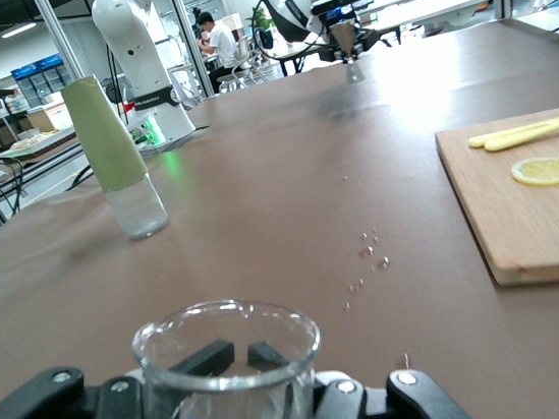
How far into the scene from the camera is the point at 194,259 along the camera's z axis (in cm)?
48.5

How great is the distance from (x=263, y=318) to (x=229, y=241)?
350 millimetres

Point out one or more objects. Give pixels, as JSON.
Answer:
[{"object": "glass beaker", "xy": [226, 374]}]

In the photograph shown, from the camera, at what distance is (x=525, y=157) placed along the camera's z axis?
0.440 m

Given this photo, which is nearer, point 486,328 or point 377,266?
point 486,328

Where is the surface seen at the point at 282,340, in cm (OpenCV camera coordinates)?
(0.1, 4.9, 14.8)

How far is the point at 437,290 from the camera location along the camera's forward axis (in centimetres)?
32.4

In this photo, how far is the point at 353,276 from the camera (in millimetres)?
371

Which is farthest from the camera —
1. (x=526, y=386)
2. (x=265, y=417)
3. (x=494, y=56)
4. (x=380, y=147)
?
(x=494, y=56)

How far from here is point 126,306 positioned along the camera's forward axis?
1.425 feet

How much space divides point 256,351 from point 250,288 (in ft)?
0.831

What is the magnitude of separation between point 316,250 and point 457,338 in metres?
0.178

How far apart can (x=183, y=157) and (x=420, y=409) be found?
2.978ft

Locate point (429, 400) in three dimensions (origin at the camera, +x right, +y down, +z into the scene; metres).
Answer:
(0.040, 0.051, 0.106)

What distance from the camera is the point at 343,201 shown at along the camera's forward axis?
0.510 m

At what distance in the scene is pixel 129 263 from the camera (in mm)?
525

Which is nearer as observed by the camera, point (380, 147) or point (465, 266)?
point (465, 266)

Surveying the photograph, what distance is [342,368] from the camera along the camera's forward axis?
282 millimetres
